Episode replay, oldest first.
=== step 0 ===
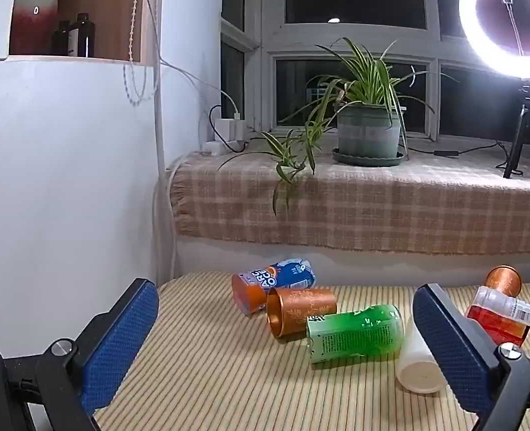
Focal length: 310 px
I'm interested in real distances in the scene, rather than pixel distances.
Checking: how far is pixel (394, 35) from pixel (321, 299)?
approximately 41.9 inches
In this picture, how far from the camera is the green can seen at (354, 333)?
approximately 13.2 inches
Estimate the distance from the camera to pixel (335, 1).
approximately 39.0 inches
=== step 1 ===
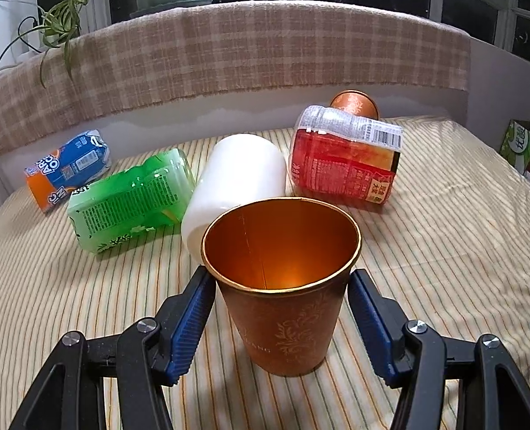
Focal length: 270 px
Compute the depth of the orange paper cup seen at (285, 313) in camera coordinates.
approximately 3.8 inches
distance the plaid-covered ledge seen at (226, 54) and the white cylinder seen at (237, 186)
approximately 9.6 inches
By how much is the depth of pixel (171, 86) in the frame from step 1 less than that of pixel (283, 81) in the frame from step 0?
33.3 inches
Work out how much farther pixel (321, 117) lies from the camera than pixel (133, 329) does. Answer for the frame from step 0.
approximately 14.5 inches
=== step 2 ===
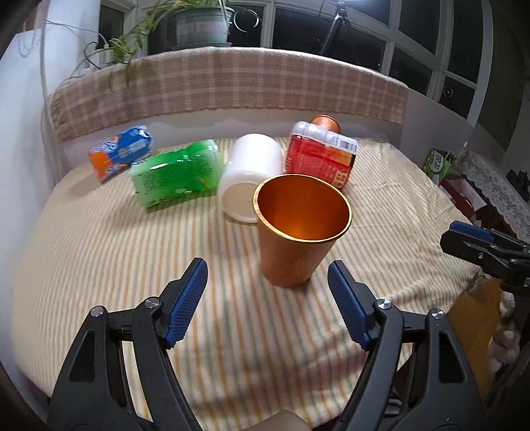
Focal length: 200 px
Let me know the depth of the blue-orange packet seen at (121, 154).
approximately 10.6 inches
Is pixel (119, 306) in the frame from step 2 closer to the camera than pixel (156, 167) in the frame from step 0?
yes
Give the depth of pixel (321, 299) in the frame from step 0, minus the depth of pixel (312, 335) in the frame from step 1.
11.5 inches
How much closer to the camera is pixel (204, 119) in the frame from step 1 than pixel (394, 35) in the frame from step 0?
23.2 inches
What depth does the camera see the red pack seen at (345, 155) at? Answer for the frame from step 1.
approximately 8.5 inches
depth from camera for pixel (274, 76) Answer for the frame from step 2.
approximately 13.6 inches
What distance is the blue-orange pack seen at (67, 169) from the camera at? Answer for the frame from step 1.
approximately 10.4 inches
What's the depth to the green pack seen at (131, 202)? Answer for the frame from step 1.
approximately 8.0 inches
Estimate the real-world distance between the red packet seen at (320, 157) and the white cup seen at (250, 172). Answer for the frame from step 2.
approximately 4.5 inches
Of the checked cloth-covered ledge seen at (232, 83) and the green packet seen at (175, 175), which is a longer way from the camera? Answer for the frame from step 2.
the checked cloth-covered ledge
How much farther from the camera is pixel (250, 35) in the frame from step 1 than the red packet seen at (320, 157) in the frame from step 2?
1.8 inches
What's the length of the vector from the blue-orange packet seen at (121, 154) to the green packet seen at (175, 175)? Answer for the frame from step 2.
approximately 6.0 inches
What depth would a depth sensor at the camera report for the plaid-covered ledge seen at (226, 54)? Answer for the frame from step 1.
approximately 12.5 inches
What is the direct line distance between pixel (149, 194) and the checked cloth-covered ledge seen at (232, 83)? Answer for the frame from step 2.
approximately 10.7 inches
